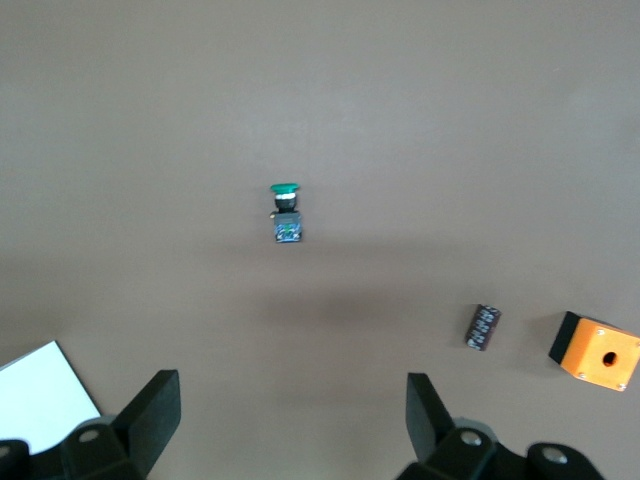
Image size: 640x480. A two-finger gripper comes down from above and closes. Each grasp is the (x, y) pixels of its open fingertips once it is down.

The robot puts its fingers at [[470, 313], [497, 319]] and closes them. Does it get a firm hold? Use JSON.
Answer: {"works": true}

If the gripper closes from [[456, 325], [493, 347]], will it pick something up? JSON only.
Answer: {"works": true}

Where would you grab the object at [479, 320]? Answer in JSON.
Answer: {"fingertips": [[473, 353], [486, 296]]}

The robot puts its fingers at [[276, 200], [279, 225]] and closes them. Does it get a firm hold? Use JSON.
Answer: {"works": false, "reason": "too_narrow"}

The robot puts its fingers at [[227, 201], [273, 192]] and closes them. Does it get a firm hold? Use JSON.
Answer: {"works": false, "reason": "finger_hits_object"}

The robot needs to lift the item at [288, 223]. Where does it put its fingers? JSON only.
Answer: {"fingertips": [[266, 214], [307, 211]]}

